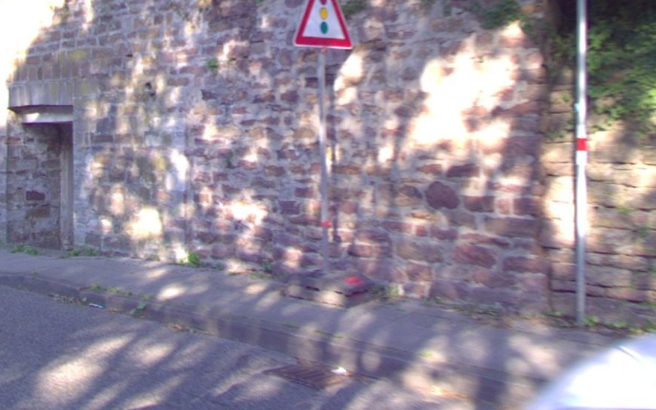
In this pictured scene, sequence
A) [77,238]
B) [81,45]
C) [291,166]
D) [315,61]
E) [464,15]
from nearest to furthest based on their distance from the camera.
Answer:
[464,15] → [315,61] → [291,166] → [81,45] → [77,238]

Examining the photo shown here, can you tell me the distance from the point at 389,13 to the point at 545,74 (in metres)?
1.47

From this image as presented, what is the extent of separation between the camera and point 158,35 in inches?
330

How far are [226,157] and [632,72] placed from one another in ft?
13.3

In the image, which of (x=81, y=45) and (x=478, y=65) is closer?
(x=478, y=65)

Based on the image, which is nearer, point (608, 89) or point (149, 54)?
point (608, 89)

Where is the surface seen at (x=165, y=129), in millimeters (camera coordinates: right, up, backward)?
(-1876, 841, -8418)

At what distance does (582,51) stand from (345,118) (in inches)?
84.2

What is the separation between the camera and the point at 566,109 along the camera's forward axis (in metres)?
6.13

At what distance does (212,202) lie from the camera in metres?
8.14

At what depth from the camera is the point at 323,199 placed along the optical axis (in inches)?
289

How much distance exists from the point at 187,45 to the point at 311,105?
183cm

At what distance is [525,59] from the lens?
6.07m

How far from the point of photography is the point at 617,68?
597 cm

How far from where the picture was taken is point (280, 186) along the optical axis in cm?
758

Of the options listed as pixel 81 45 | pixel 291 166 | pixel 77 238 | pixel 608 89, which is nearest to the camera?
pixel 608 89

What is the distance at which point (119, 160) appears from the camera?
8908 millimetres

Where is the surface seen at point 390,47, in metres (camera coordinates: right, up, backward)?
(0.55, 1.38, -6.68)

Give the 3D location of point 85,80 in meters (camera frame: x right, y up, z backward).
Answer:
(-3.10, 1.54, -9.16)

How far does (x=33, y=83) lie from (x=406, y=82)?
576 cm

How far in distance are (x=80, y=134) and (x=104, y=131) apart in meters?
0.48

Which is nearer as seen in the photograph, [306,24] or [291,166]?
[306,24]

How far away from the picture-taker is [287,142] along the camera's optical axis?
7.43 meters
